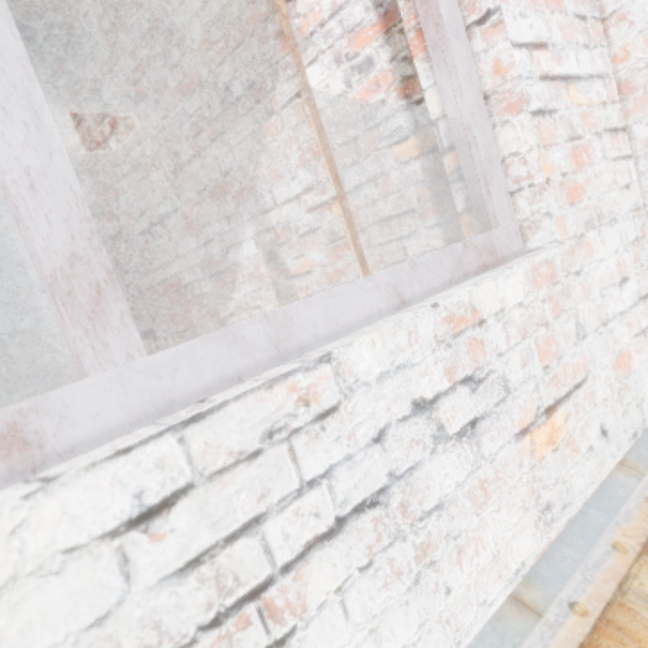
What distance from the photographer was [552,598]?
1.26m

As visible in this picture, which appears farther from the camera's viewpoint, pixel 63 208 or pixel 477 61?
pixel 477 61

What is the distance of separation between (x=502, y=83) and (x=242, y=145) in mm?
1734

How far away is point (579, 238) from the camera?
1.76m

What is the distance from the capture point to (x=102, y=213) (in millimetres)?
4454

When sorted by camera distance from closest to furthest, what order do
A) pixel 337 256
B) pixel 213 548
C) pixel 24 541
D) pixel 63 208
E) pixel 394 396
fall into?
pixel 24 541 → pixel 213 548 → pixel 63 208 → pixel 394 396 → pixel 337 256

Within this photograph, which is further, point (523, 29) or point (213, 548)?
point (523, 29)

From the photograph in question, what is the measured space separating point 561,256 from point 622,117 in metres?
0.80

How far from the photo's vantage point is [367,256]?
2.74 m

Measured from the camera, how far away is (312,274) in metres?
3.04

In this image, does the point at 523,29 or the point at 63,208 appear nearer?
the point at 63,208

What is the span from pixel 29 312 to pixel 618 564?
4.99 meters

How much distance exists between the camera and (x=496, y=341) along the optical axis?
4.54 ft

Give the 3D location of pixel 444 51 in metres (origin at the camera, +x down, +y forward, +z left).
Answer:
(-0.74, 1.67, -0.33)

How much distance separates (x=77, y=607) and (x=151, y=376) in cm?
36

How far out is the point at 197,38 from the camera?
3.13 meters

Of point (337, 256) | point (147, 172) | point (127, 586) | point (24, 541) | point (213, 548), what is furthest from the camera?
point (147, 172)

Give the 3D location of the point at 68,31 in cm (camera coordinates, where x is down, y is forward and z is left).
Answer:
(-189, 400, 167)

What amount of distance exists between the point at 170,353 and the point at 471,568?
78 centimetres

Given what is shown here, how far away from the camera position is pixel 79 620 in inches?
26.7

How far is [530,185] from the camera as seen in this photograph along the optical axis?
170cm

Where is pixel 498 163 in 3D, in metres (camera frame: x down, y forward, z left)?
(-0.46, 1.73, -0.51)

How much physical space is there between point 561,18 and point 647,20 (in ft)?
1.19
